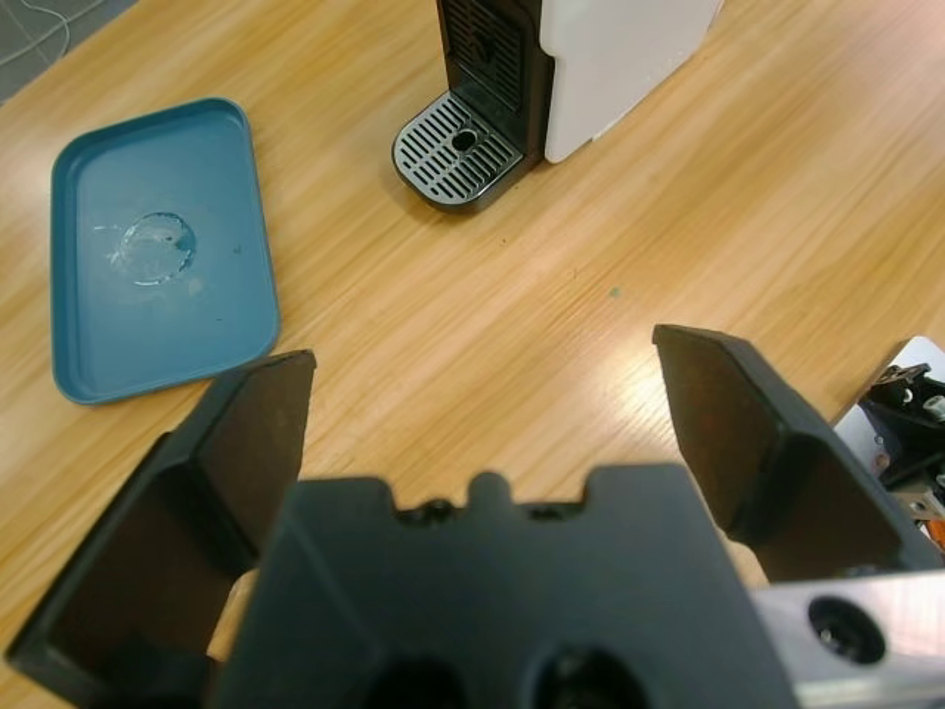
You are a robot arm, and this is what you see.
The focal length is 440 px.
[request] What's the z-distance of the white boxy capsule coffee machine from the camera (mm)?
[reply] Estimated at 260 millimetres.
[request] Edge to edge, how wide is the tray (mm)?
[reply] I'd put it at 172 millimetres.
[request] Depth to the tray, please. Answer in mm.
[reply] Close to 342 millimetres.
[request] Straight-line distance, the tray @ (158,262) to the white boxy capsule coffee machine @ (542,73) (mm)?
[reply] Best guess: 314 millimetres.
